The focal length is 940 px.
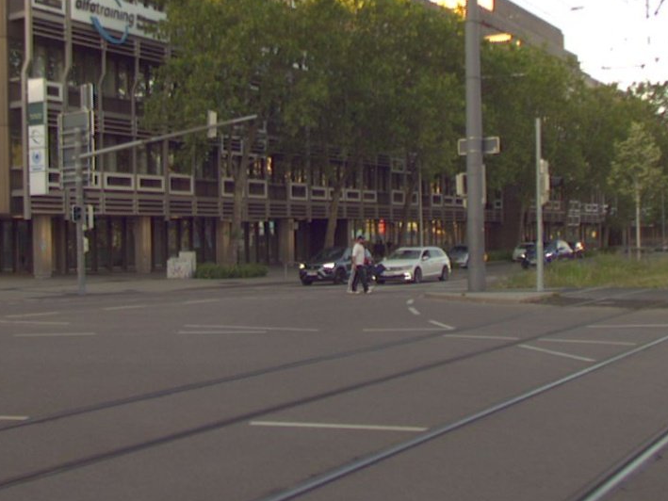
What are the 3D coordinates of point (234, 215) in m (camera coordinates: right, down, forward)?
(-6.05, -2.09, 56.01)

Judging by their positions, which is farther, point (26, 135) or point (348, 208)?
point (348, 208)

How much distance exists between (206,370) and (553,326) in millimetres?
7940

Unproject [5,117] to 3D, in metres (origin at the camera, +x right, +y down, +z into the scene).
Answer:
(-15.22, -6.00, 41.92)

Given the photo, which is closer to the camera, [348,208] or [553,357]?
[553,357]

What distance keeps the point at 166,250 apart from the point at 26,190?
52.5 feet

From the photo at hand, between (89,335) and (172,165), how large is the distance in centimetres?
2991

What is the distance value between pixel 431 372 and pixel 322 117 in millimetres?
38924

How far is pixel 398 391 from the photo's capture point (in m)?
9.67

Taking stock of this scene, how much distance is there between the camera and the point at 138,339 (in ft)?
50.6

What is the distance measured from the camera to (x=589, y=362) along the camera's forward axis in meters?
12.2

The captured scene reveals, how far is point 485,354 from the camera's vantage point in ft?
42.6

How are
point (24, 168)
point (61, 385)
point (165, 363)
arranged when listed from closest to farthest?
point (61, 385) → point (165, 363) → point (24, 168)

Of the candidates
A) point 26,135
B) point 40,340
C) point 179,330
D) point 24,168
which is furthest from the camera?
point 24,168

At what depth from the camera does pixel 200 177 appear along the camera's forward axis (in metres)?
55.3

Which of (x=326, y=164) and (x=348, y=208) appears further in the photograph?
(x=348, y=208)

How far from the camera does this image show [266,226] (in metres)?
66.6

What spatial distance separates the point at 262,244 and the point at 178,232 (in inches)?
495

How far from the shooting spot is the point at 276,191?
2446 inches

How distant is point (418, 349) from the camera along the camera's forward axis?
44.6 feet

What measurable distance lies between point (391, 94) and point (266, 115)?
281 inches

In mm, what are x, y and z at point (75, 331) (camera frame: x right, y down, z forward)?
(-4918, 1501, 17496)

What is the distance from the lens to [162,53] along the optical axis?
164 ft
